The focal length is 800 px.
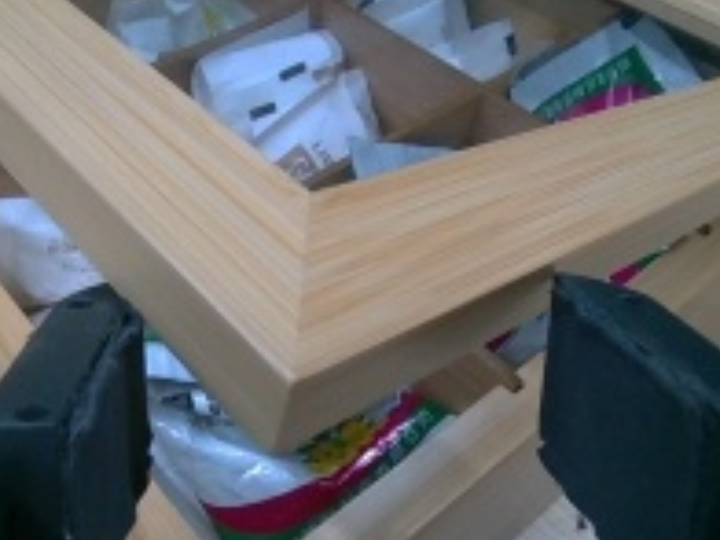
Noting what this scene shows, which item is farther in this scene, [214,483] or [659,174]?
[214,483]

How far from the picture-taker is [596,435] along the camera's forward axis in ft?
0.286

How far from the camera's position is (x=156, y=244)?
0.087 m

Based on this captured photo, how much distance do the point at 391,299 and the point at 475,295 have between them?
1.1 centimetres

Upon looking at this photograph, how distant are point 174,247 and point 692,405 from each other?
0.174ft

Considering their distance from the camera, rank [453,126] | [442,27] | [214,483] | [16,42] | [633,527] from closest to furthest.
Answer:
[633,527] < [16,42] < [214,483] < [453,126] < [442,27]

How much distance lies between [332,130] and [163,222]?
0.528ft

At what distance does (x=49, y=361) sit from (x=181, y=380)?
9.1cm

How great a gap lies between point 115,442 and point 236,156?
42 millimetres

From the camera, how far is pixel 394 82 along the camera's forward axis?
0.832ft

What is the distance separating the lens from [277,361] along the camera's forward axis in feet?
0.255

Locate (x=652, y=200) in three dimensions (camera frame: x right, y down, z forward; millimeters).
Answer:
(44, -11, 128)

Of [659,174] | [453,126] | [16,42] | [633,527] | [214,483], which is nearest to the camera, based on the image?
[633,527]

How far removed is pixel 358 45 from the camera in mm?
258

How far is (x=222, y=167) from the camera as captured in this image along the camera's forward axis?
9.9 cm

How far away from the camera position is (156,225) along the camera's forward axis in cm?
8.9

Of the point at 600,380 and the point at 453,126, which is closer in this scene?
the point at 600,380

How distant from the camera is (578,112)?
24.9cm

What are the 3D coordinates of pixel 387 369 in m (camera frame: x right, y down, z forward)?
(0.003, 0.011, 0.088)

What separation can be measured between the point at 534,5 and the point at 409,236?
217mm

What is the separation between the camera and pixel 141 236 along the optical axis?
3.43 inches

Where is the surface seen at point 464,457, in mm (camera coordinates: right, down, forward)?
(19, 35, 152)

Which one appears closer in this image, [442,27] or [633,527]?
[633,527]
